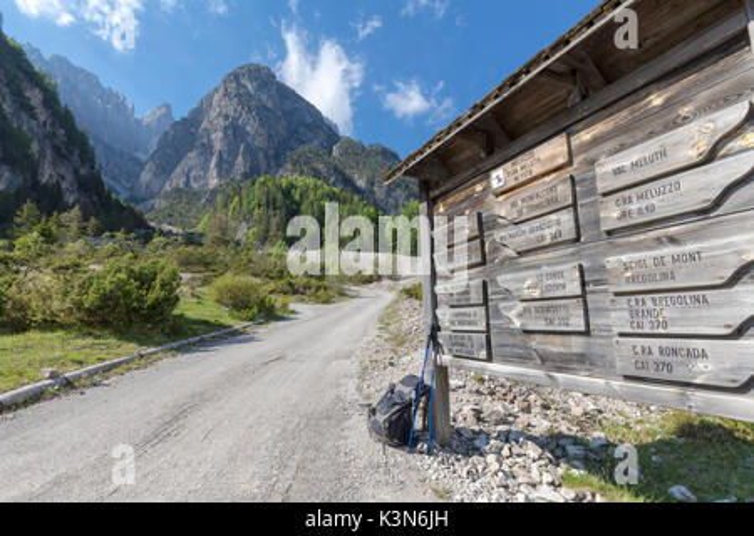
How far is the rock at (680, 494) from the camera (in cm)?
350.5
